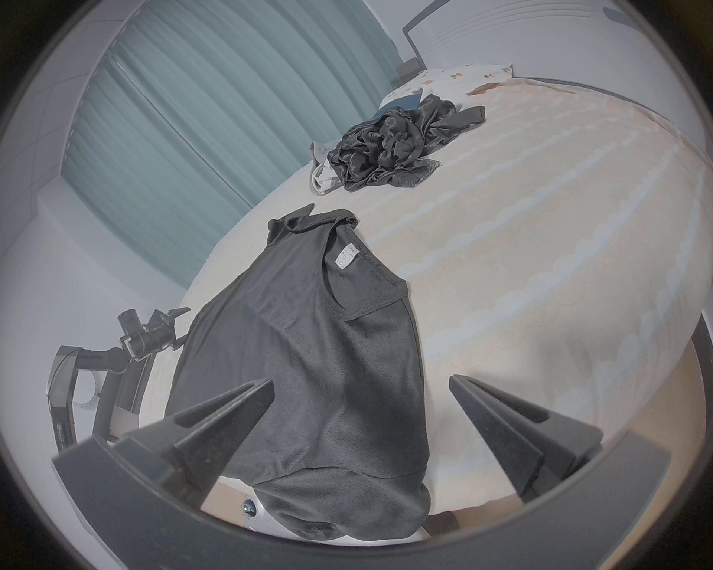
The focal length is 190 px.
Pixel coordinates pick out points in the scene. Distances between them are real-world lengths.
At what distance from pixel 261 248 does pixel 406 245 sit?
429 mm

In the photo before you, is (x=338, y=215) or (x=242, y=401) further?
(x=338, y=215)

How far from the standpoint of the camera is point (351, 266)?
22.8 centimetres

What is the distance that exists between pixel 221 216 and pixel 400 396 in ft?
6.86

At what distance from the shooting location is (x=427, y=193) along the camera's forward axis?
0.24 metres

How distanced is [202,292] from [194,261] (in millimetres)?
1756

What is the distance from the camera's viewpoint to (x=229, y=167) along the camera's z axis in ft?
4.17

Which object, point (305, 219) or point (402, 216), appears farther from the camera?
point (305, 219)

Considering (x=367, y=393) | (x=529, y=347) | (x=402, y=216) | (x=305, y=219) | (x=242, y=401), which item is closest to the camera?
(x=242, y=401)

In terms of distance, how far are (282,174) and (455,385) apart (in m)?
1.78

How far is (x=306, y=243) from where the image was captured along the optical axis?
0.32 metres

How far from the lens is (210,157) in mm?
1166

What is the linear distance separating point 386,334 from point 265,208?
3.195 ft

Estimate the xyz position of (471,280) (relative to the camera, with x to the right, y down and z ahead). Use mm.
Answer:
(94, -4, 142)

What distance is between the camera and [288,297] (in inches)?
10.28

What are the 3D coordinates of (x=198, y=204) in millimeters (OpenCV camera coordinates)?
(-1487, -763, 1415)

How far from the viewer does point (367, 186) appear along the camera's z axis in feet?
1.15

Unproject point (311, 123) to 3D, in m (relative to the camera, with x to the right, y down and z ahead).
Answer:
(-0.339, -1.219, 1.165)

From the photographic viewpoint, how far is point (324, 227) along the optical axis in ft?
1.05

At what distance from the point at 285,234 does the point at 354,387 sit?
362 millimetres

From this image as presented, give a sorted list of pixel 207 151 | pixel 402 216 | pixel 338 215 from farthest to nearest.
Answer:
1. pixel 207 151
2. pixel 338 215
3. pixel 402 216

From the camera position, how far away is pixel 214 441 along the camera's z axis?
0.04 metres

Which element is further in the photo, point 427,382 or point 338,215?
point 338,215
